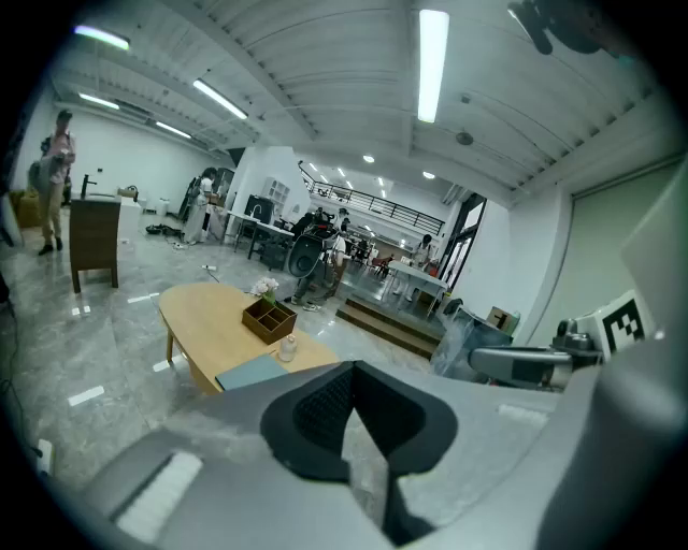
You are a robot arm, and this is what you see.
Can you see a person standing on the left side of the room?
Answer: Yes, I can.
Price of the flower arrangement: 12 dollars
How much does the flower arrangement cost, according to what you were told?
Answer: The flower arrangement costs 12 dollars.
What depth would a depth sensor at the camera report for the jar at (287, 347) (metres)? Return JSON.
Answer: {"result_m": 0.55}
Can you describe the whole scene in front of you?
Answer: I see a large, white-walled indoor space with a shiny tiled floor and several people in it. Near me is a light wooden table holding a divided wooden box, some pale flowers and a few other items. Farther back there are more tables, some steps and a railing on an upper level.
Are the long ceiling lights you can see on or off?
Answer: They are on.
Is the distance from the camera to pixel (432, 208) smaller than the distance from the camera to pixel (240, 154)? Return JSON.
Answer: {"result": false}
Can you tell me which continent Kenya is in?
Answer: Kenya is in Africa.
